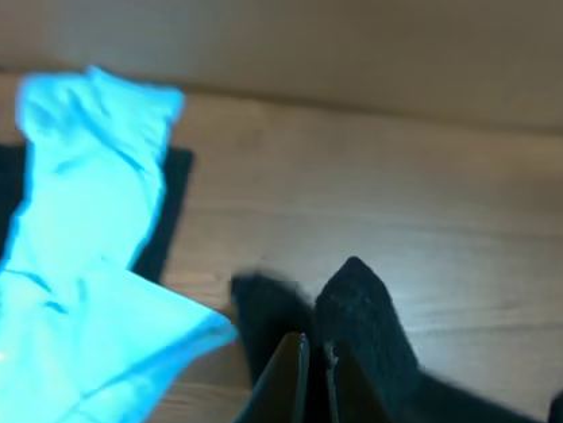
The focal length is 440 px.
What's the depth to the spot at pixel (51, 375)? Answer in a sentence. Answer: The spot at pixel (51, 375) sits 47.7 centimeters from the camera.
What's the depth of the spot at pixel (351, 196) in this frame? Answer in a sentence. Answer: The depth at the spot at pixel (351, 196) is 57.8 centimeters.
Guess how far the spot at pixel (201, 157) is from the lens. Answer in a sentence. Answer: From where the picture was taken, the spot at pixel (201, 157) is about 59.8 centimeters away.
Guess how far the spot at pixel (289, 358) is from the lens. Answer in a sentence. Answer: Measured from the camera, the spot at pixel (289, 358) is 8.0 centimeters away.
